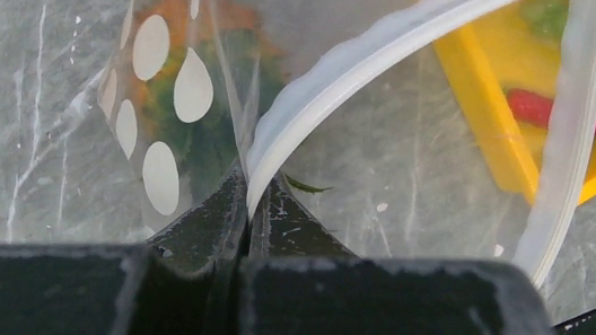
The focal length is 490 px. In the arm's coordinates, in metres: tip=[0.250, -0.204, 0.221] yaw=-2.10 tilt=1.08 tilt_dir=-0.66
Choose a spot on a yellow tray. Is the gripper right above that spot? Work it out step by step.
Yellow tray: at (518, 56)
Spot straight below the gripper: (199, 179)
Offset right in the picture ≈ 0.256 m
Offset up in the picture ≈ 0.105 m
Picture right, in the arm's axes = (cos(yaw), sin(yaw)) = (cos(-2.10), sin(-2.10)) = (-0.505, -0.863)
Picture up, in the arm's axes = (-sin(yaw), cos(yaw)) = (0.863, -0.505)
Move = offset right * picture right + offset up * picture up = 0.256 * (-0.505, -0.863) + 0.105 * (0.863, -0.505) = (-0.039, -0.274) m
Target = tip + move = (0.250, -0.204) + (-0.039, -0.274) = (0.211, -0.478) m
Length of the move = sqrt((-0.039)^2 + (-0.274)^2) = 0.277 m
Lined up (within 0.02 m)? 0.277 >= 0.02, so no
